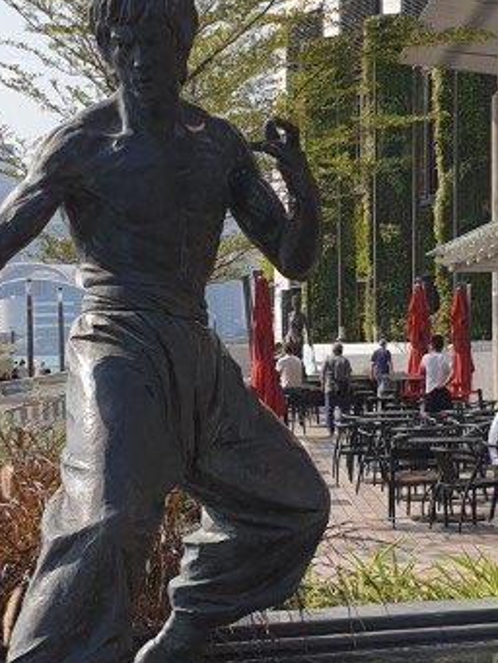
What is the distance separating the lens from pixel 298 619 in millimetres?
6521

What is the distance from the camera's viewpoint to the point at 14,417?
10.4 meters

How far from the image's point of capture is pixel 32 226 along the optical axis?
4.80m

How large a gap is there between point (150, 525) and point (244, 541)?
59cm

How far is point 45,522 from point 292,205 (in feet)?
3.86

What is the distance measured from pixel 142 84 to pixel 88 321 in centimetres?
68

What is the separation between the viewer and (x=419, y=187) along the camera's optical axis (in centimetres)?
5637

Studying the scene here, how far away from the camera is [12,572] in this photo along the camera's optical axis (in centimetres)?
643

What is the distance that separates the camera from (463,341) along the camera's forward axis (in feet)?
82.7

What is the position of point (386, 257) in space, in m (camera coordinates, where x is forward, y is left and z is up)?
(56.85, -4.45, 2.40)

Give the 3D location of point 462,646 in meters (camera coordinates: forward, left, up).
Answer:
(6.57, -0.81, -1.19)

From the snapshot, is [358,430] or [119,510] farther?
[358,430]

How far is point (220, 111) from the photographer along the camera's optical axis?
23.6 meters

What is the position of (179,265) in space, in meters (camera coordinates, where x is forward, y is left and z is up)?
(4.92, 0.20, 0.19)

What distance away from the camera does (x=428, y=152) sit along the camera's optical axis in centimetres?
5560

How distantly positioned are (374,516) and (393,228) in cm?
4068

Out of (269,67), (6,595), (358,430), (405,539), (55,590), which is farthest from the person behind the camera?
(269,67)

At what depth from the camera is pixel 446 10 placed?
30719 millimetres

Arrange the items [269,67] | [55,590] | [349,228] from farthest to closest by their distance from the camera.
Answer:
[349,228] > [269,67] > [55,590]

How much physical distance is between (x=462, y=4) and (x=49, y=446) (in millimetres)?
22671

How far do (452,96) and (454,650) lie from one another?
48377 millimetres

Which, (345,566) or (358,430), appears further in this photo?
(358,430)

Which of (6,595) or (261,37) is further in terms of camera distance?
(261,37)
